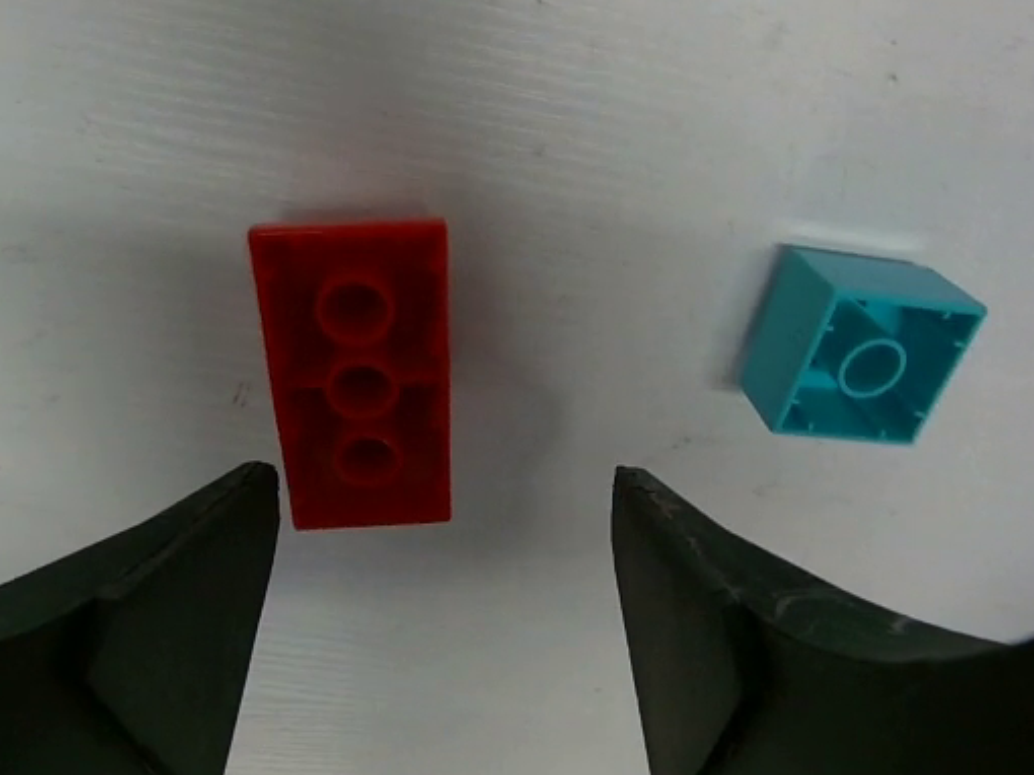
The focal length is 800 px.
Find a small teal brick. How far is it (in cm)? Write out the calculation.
Location: (860, 337)
Edge pixels: (759, 319), (946, 382)
Apparent size = √((946 - 759)² + (382 - 319)²) = 197 px
Actual size ≈ 3.7 cm
Depth = focal length × actual size / apparent size = 800 × 3.7 / 197 = 15.0 cm
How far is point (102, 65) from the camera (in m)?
0.13
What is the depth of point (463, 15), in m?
0.13
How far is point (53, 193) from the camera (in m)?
0.14
